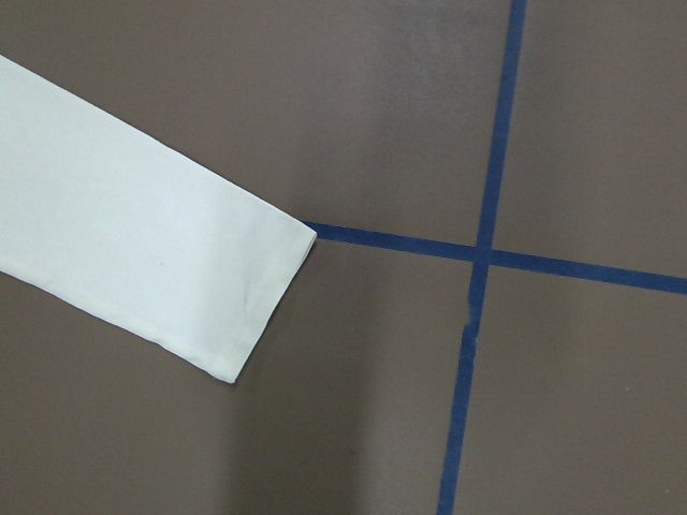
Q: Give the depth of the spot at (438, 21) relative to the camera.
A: Roughly 0.334 m from the viewpoint.
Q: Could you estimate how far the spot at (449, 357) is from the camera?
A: It's about 0.320 m away.
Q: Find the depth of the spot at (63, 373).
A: I'd say 0.341 m.
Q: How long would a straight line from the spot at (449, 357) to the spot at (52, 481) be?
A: I get 0.281 m.
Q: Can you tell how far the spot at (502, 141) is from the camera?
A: About 0.325 m from the camera.
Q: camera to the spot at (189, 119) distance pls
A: Depth: 0.345 m.
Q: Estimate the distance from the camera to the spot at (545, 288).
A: About 0.318 m from the camera.
